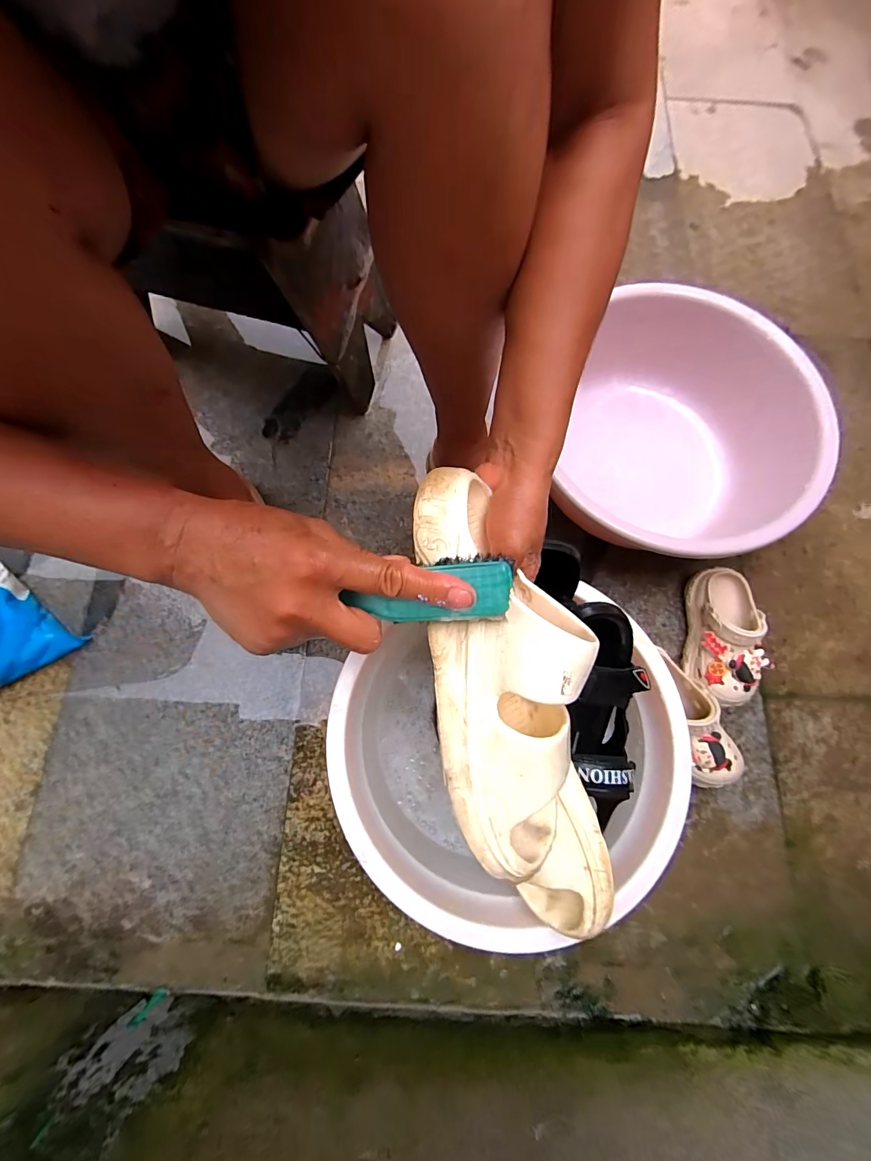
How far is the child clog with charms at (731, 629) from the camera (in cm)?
53.0
